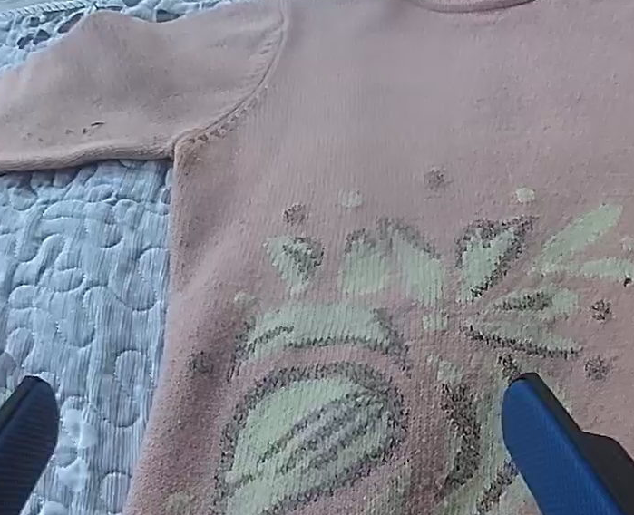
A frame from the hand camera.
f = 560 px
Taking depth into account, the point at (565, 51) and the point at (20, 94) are 43.9 centimeters apart.
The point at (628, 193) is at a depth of 30.9 centimeters.
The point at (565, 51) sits 39.0 centimeters from the camera.
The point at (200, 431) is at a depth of 24.7 centimeters.
